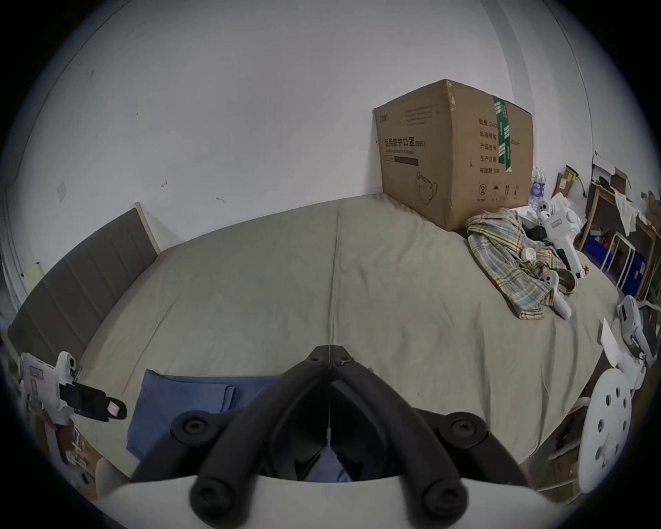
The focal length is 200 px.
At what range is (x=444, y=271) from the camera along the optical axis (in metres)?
0.41

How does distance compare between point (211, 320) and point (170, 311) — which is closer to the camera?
point (211, 320)

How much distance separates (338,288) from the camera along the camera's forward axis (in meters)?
0.42

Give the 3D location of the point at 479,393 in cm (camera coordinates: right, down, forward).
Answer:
(20.9, 18.0, 18.1)

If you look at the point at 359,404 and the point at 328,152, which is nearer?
the point at 359,404

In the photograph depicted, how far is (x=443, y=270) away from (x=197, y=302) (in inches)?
25.30

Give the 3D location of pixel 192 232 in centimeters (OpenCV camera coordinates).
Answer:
(-84.8, -20.1, 100.0)

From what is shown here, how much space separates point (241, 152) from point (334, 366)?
3.563 ft

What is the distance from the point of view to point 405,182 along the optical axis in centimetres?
78.4

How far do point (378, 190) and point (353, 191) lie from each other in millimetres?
152

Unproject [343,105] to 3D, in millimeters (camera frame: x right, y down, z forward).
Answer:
(68, -823, 789)

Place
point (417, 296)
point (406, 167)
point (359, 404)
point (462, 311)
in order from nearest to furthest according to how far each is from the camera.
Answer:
point (359, 404), point (462, 311), point (417, 296), point (406, 167)

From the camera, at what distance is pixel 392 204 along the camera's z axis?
84.6 cm

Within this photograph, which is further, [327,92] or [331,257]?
[327,92]

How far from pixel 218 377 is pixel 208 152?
1056mm

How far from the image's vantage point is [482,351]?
0.761 ft

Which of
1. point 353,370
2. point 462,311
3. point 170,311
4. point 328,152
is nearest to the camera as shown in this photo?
point 353,370

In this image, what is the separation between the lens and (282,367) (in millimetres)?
281

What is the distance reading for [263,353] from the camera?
30.7 centimetres

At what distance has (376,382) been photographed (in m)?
0.07

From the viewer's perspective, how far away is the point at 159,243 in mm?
979

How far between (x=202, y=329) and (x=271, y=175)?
0.84 m

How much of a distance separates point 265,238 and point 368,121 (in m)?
0.82
